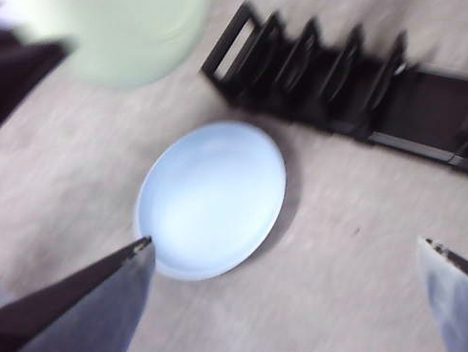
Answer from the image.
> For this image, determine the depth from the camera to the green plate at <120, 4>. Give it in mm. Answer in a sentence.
It's about 324 millimetres away.
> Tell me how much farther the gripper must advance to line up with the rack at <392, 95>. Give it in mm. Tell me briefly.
Approximately 388 millimetres.
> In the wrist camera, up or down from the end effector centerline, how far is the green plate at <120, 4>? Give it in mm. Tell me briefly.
67 millimetres up.
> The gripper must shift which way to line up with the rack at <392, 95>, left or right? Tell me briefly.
Right!
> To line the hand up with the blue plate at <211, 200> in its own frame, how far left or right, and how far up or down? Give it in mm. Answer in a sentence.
You'd move 103 millimetres to the left and 163 millimetres down.
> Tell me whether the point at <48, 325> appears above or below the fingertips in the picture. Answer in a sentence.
In the picture, the point at <48, 325> is below the fingertips.
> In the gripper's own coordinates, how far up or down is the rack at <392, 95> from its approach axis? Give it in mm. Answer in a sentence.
The gripper's vertical error to the rack at <392, 95>, expressed in its own frame, is 34 millimetres down.
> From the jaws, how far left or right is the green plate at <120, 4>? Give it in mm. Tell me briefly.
Roughly 130 millimetres to the left.
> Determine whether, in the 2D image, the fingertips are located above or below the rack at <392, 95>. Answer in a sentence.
In the 2D image, the fingertips are below the rack at <392, 95>.
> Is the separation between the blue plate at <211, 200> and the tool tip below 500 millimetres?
Yes.
